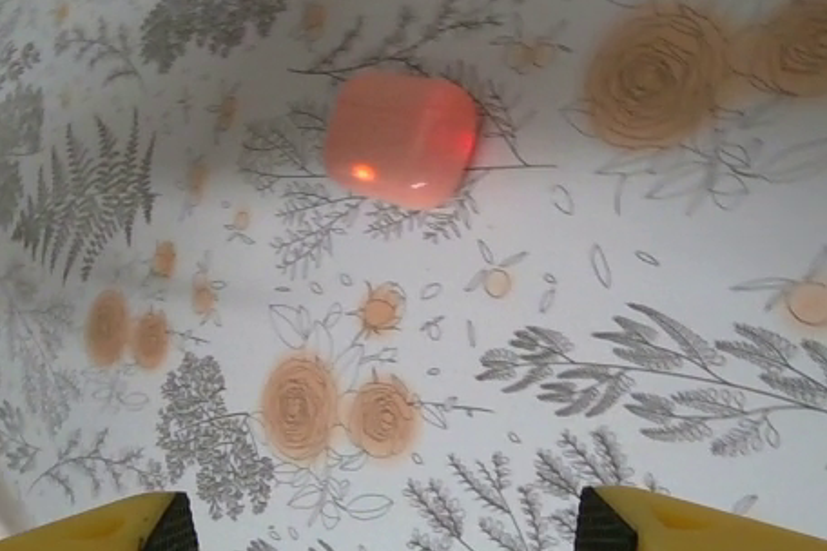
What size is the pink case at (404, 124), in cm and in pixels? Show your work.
True size: about 4.2 cm
Edges: (382, 198), (418, 79)
Size in the image = sqrt((418 - 382)^2 + (198 - 79)^2) = 124 px
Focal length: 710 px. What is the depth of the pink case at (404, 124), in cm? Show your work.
Distance = focal length * true size / size in the image = 710 * 4.2 / 124 = 24.0 cm
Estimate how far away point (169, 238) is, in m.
0.348
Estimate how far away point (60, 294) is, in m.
0.408
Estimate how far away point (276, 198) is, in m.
0.304
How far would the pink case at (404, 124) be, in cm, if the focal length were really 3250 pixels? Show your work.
Distance = focal length * true size / size in the image = 3250 * 4.2 / 124 = 110.1 cm
